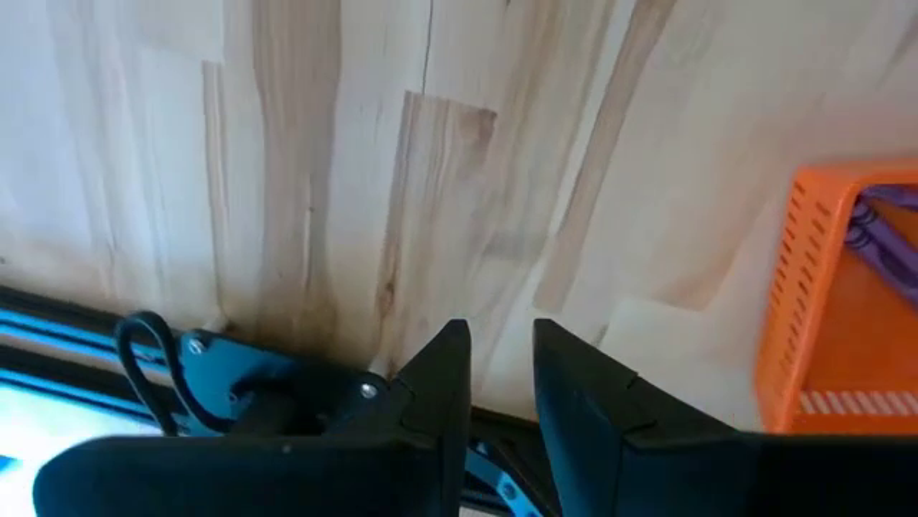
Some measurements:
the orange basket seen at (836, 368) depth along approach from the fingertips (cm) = 11.7
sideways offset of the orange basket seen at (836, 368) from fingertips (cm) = 19.1 right
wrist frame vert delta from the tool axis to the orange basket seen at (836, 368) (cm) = 8.2 down
